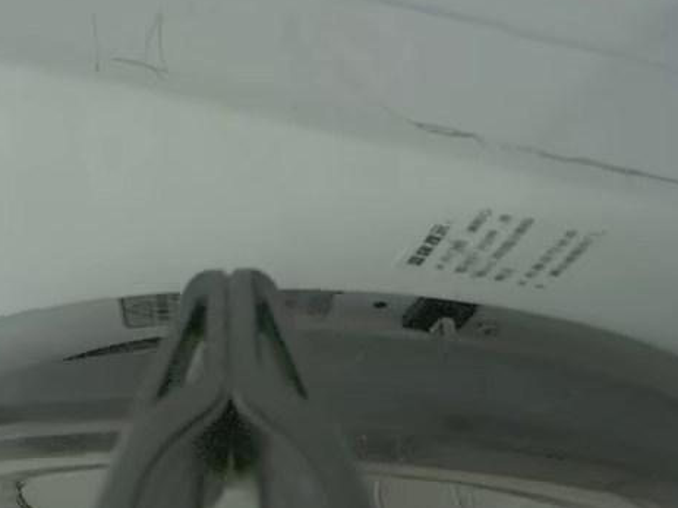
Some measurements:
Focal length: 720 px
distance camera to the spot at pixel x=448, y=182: 19.2 cm
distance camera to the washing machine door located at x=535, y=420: 23.0 cm
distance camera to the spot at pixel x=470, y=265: 22.0 cm
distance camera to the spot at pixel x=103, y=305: 22.8 cm
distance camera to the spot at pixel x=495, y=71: 21.3 cm
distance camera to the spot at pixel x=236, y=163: 18.2 cm
